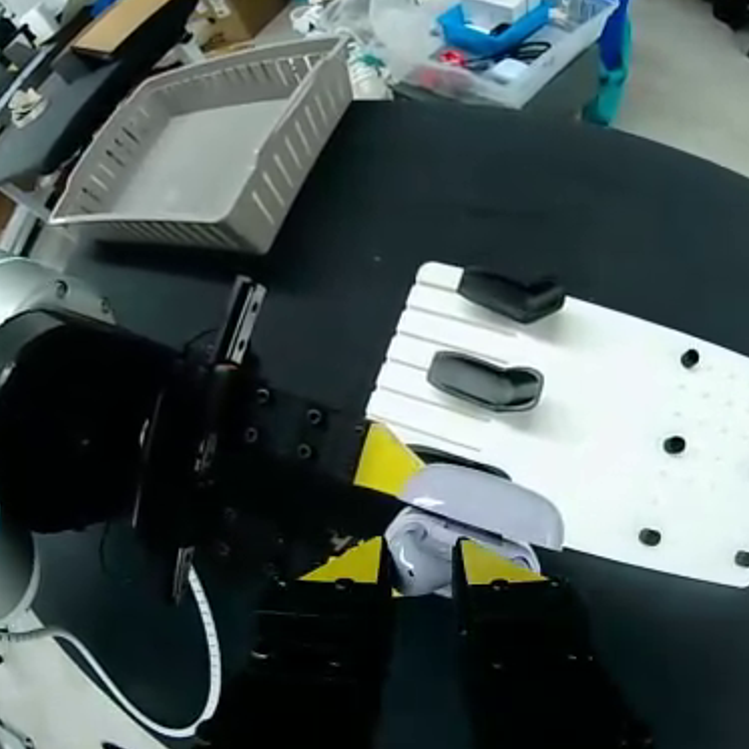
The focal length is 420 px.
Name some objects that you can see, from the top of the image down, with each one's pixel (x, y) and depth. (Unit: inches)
1. gray plastic basket: [217, 153], 15.6 in
2. black plastic part: [517, 300], 10.0 in
3. black plastic part: [480, 382], 9.7 in

